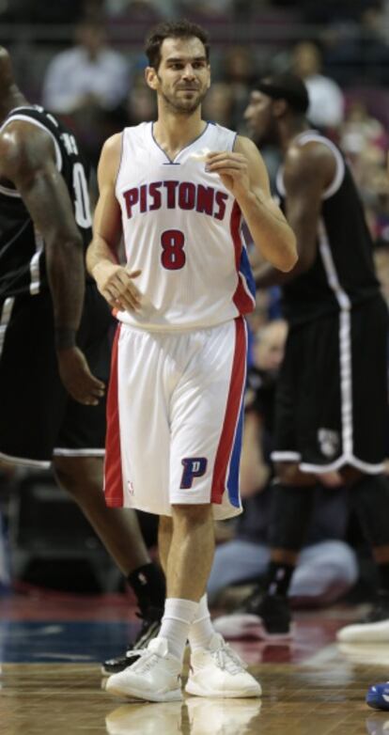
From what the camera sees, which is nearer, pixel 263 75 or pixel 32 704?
pixel 32 704

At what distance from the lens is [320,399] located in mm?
14031

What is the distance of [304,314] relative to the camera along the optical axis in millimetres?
14219

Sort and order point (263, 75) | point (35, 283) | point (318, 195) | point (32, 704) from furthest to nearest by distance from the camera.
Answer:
point (263, 75)
point (318, 195)
point (35, 283)
point (32, 704)

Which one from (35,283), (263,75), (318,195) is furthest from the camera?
(263,75)

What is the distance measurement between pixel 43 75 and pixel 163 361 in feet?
74.6

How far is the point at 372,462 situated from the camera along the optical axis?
45.5 feet

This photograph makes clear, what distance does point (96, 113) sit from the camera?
2923 cm

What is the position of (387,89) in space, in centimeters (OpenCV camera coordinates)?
(207, -297, 3161)

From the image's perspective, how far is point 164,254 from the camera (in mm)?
10062

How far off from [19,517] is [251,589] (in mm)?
2423

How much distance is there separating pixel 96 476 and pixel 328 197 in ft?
8.65

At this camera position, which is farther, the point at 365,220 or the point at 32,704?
the point at 365,220

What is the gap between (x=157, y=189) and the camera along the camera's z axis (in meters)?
10.1

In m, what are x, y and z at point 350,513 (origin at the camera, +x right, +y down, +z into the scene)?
(0.95, 0.89, 18.02)

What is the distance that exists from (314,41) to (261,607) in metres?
17.8

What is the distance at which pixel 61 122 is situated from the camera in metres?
11.9

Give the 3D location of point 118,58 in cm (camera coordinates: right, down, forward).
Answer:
(-80, -325, 3112)

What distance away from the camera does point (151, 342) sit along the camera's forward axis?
399 inches

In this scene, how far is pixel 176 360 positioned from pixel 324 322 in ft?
13.6

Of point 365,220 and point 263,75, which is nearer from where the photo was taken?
point 365,220

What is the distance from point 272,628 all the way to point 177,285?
4309 mm

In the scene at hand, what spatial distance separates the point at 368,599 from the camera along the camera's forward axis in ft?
58.7
